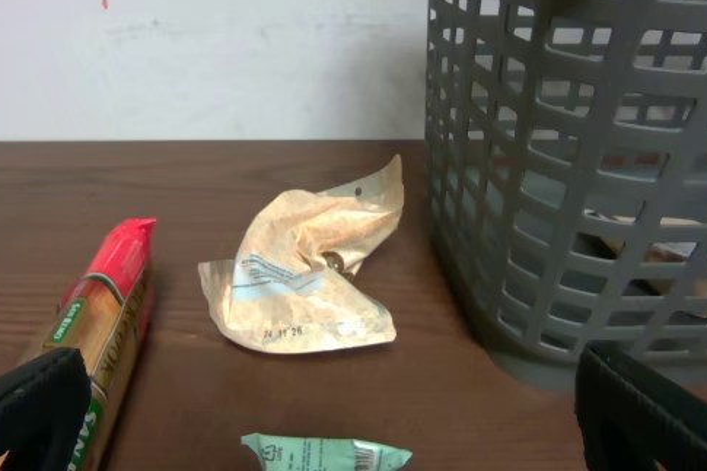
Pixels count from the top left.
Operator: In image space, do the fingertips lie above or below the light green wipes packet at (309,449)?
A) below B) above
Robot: B
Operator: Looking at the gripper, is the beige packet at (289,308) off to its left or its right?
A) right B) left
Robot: B
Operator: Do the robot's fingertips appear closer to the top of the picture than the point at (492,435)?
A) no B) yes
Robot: B
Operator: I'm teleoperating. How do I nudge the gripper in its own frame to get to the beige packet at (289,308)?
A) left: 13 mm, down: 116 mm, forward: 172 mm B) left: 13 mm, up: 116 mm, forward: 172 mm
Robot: A
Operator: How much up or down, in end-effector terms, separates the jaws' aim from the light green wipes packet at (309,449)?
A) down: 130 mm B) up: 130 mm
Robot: A
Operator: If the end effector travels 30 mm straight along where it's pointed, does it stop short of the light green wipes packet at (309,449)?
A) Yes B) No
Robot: A
